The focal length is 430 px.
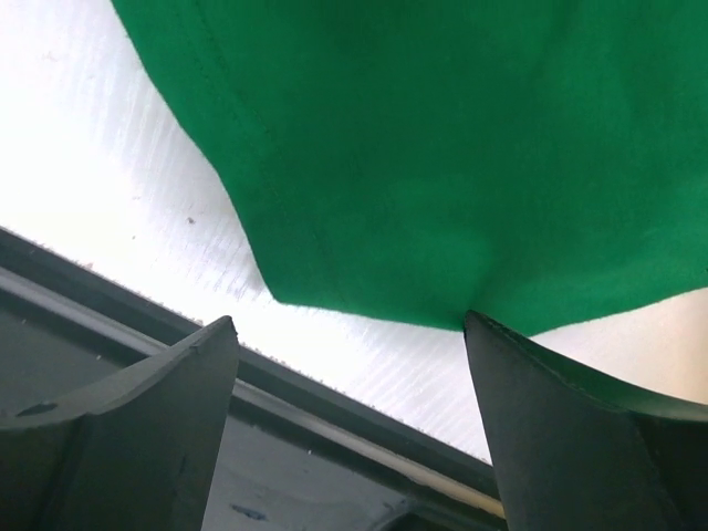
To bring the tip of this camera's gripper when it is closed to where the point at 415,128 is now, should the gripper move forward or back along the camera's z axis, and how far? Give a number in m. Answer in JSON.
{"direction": "back", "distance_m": 0.025}

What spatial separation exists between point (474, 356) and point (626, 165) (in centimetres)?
7.3

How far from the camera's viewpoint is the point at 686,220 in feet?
0.429

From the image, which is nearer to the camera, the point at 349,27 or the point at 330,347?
the point at 349,27

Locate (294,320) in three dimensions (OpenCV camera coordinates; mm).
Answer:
(-23, 19, 165)

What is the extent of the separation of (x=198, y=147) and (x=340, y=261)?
0.057 meters

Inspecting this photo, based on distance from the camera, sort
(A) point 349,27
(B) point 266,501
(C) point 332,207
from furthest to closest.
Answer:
(B) point 266,501, (C) point 332,207, (A) point 349,27

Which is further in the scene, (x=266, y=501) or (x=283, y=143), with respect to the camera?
(x=266, y=501)

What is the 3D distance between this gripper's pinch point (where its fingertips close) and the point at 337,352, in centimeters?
2.7

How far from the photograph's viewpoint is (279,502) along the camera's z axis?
8.64 inches

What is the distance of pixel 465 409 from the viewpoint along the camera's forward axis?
0.184 m

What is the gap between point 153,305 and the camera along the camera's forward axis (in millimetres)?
165

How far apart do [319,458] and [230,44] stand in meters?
0.174

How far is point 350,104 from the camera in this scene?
12.2 centimetres

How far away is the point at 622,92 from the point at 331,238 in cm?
9.3

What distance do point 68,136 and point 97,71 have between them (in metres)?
0.024

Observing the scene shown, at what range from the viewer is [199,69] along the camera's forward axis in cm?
11.9

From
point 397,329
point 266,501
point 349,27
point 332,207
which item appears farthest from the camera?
point 266,501

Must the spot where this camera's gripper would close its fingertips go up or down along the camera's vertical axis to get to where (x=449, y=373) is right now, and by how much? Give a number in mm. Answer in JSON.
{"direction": "down", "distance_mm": 23}

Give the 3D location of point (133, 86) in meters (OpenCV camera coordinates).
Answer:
(-0.065, -0.054, 0.124)

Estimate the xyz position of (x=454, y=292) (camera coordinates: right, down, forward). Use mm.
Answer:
(35, 7, 152)

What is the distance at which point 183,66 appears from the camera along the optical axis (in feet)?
0.391

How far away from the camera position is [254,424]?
195mm

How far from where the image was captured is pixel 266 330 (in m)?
0.168

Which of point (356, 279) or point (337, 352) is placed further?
point (337, 352)

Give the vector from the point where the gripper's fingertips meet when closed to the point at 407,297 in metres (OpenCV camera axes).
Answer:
(0.020, -0.009, 0.004)

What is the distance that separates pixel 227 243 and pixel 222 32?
0.214ft
